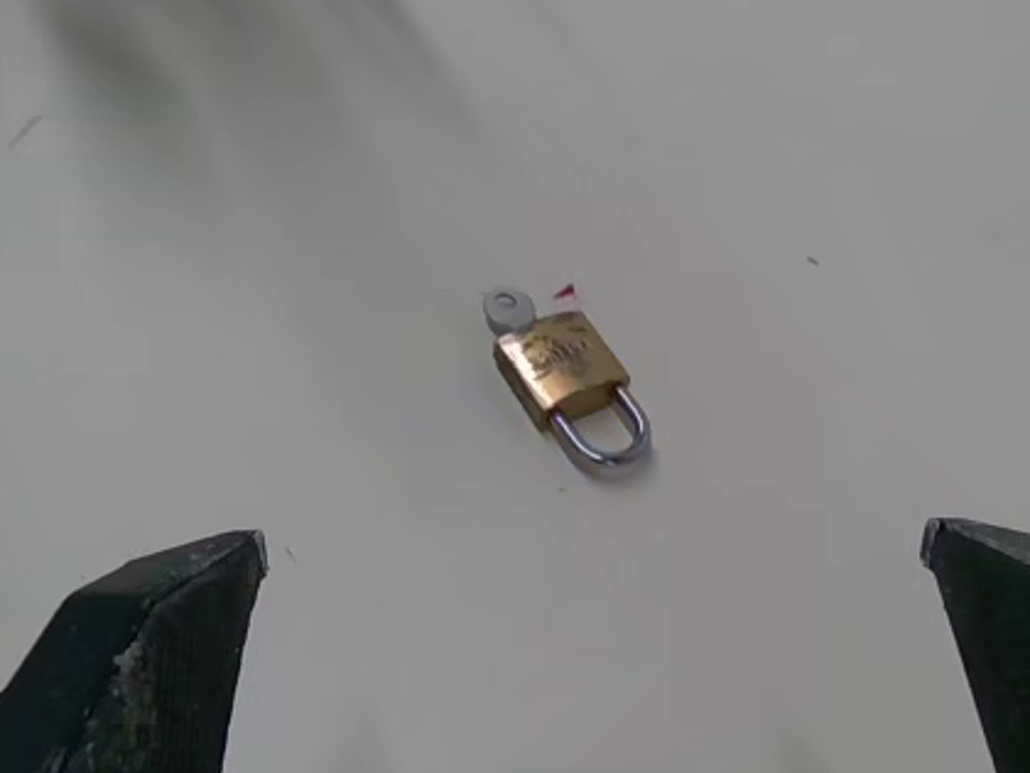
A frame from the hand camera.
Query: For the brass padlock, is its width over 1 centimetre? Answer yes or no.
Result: yes
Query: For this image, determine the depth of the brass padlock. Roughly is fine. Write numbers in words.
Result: twenty-two centimetres
